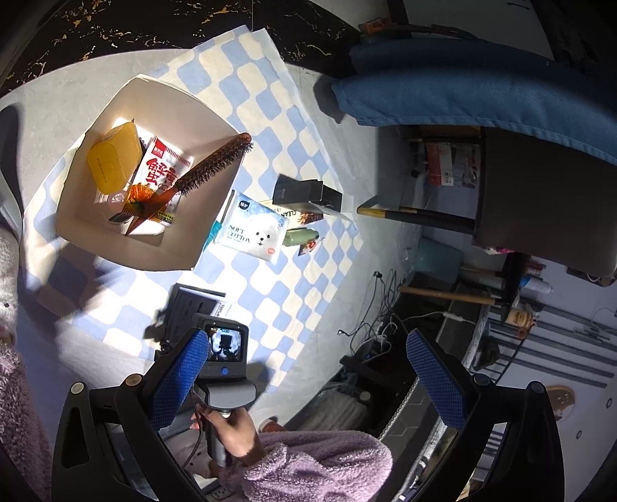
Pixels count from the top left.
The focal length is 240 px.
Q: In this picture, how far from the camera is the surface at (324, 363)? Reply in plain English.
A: About 77.9 cm.
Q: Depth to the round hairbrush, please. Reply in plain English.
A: It's about 20.9 cm away.
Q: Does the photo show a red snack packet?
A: yep
